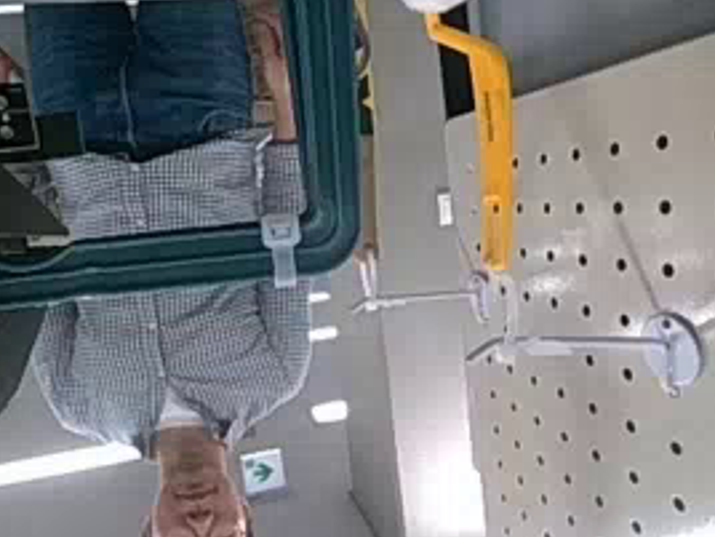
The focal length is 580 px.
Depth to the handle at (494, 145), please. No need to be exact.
25 cm.

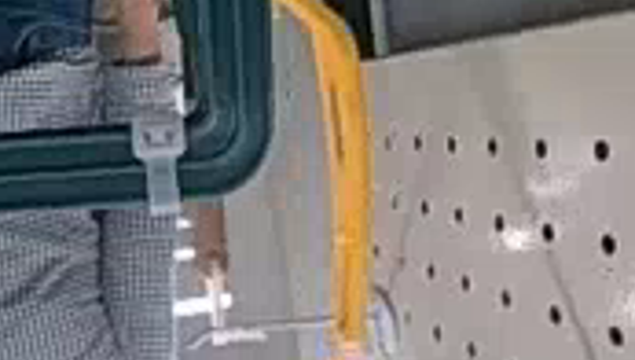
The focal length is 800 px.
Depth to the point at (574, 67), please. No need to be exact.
26 cm.

